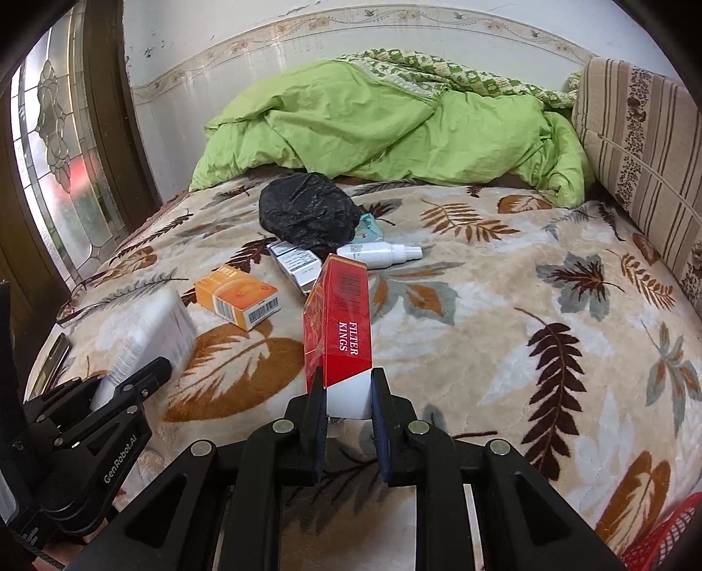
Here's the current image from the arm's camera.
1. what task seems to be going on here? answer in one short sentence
a gripper seems to be picking up or moving small items on a bed.
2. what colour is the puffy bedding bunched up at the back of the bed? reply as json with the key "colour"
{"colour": "green"}
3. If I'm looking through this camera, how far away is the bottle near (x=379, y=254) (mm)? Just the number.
288
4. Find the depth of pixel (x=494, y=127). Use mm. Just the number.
437
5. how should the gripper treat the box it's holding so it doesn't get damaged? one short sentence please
keep the squeeze light and steady, since a thin cardboard box can crush easily.
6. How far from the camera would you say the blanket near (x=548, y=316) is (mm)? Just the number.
211
